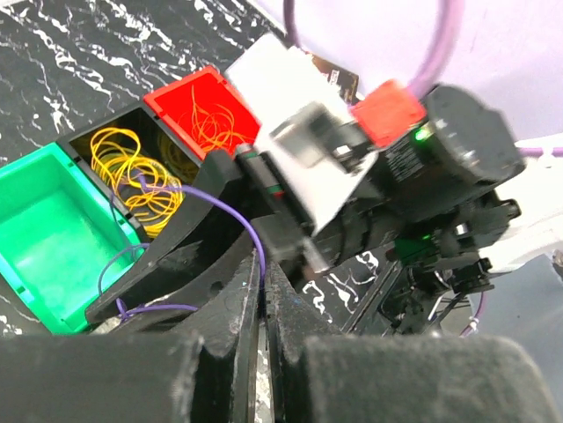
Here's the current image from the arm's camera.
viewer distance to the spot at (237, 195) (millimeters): 187
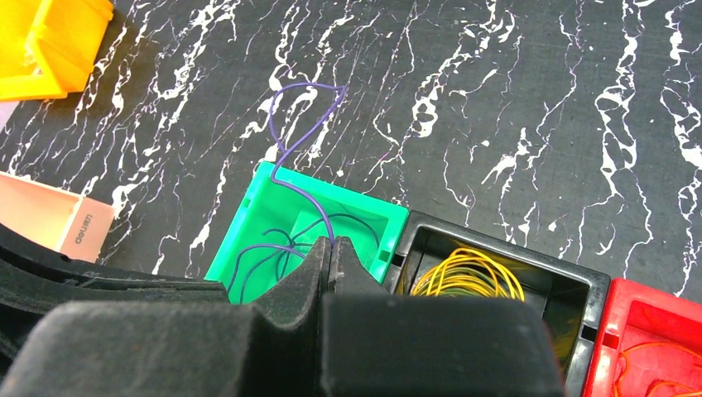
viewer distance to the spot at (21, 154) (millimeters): 469
